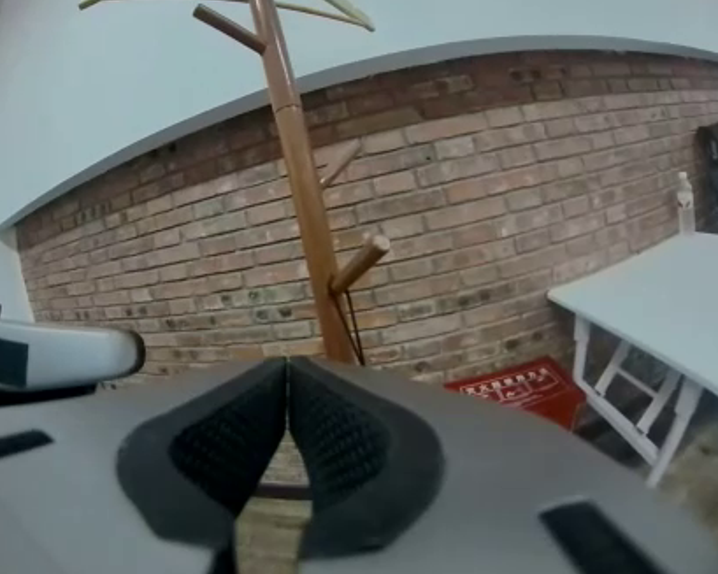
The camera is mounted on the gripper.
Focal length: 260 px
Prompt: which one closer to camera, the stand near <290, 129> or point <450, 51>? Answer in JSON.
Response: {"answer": "stand near <290, 129>"}

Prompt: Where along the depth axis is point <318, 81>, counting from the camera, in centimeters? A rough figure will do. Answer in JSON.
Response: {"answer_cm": 51}

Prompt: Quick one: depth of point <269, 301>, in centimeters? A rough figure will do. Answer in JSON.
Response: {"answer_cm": 76}

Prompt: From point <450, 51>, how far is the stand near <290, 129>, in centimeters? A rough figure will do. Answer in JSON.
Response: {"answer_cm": 57}

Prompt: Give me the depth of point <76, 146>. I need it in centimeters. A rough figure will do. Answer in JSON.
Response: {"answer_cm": 45}

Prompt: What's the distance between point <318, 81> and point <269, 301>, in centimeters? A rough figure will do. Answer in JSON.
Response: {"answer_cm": 62}

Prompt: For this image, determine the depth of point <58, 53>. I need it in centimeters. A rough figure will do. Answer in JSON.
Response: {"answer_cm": 32}

